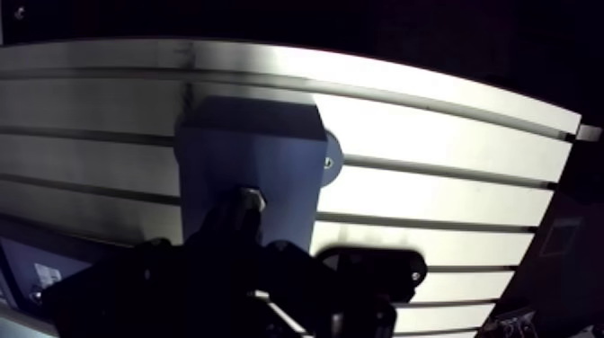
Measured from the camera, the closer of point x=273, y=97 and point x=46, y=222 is point x=273, y=97.
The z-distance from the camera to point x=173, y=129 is 0.233 m.
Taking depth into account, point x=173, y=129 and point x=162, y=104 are 0.020 m apart.
